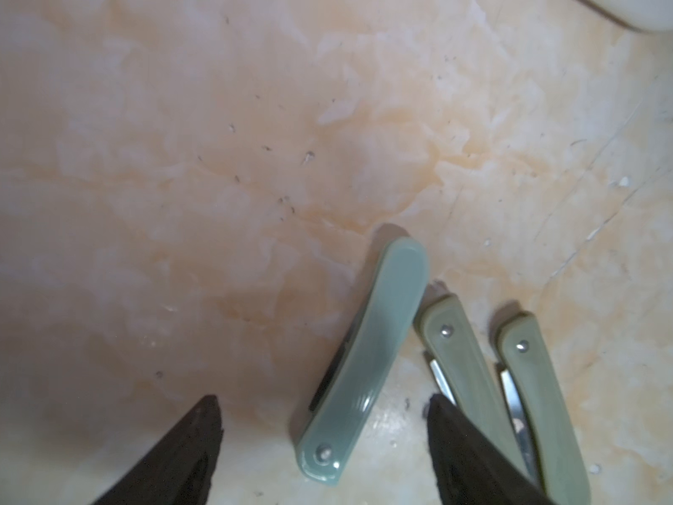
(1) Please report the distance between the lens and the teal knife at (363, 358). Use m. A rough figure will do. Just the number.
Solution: 0.12
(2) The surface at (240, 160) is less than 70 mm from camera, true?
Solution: No
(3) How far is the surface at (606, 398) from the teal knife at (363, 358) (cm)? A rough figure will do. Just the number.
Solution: 14
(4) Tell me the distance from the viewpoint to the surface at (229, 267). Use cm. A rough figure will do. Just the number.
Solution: 11
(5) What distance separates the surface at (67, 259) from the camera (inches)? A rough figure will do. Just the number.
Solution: 4
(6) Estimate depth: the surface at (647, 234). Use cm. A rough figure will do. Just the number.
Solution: 16
